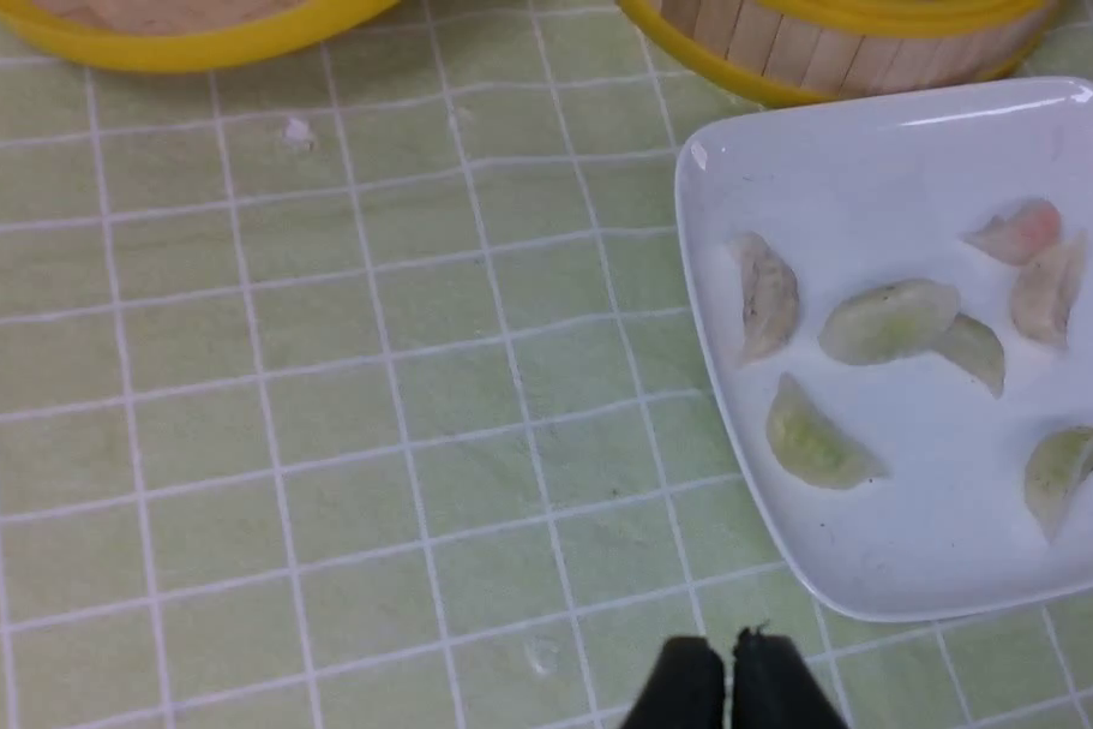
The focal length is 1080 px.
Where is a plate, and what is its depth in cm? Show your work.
Pixel: (866, 178)
Edges: (901, 95), (1049, 596)
Apparent size = √((1049 - 901)² + (596 - 95)²) = 522 px
Actual size ≈ 23.5 cm
Distance from the camera = focal length · actual size / apparent size = 1080 · 23.5 / 522 = 48.6 cm
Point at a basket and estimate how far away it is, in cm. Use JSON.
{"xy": [792, 52], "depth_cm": 47.9}
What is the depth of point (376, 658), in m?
0.396
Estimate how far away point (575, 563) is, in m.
0.421
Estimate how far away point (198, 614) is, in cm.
39.0
